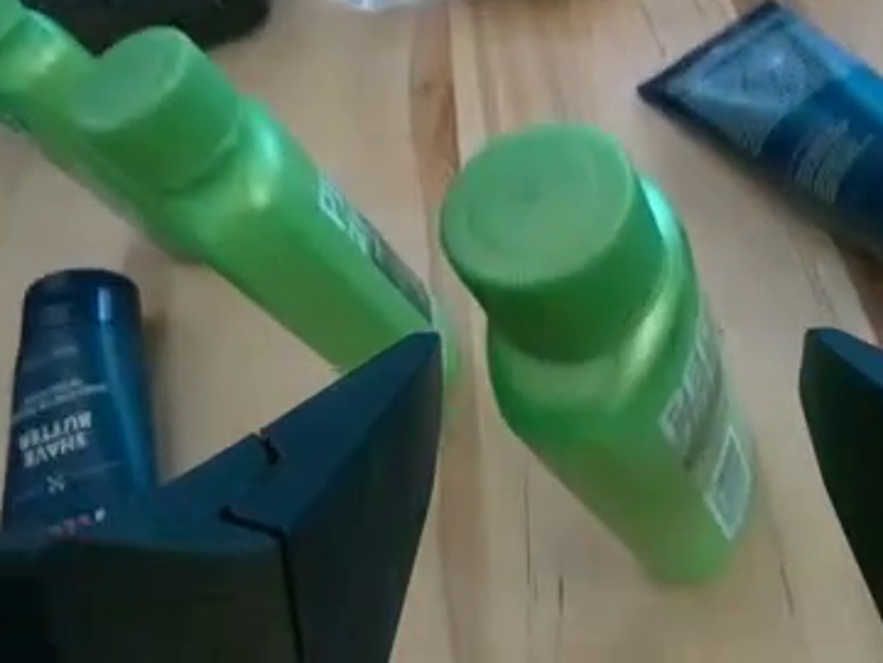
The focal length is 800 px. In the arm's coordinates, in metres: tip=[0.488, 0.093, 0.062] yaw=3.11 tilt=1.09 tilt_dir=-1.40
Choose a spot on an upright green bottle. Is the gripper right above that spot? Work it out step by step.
Upright green bottle: at (607, 357)
Going straight down, the gripper lands at: (637, 356)
Error right in the picture ≈ 0.002 m
Error up in the picture ≈ -0.011 m
Picture right, in the arm's axes = (cos(yaw), sin(yaw)) = (cos(3.11), sin(3.11)) = (-1.000, 0.032)
Picture up, in the arm's axes = (-sin(yaw), cos(yaw)) = (-0.032, -1.000)
Move = error right × picture right + error up × picture up = 0.002 × (-1.000, 0.032) + (-0.011) × (-0.032, -1.000) = (-0.002, 0.011) m
Goal = tip + move = (0.488, 0.093) + (-0.002, 0.011) = (0.486, 0.104) m
Length of the move = √((-0.002)² + 0.011²) = 0.011 m
Lined up (within 0.02 m)? 0.011 < 0.02, so yes
